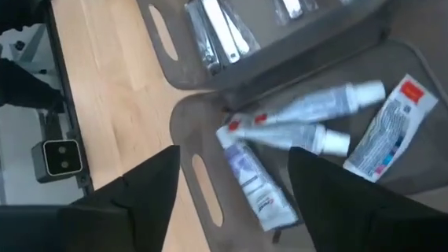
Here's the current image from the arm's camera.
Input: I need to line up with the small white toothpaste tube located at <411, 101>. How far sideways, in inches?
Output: 5.4 right
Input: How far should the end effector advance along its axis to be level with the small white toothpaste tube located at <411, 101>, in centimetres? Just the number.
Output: 8.4
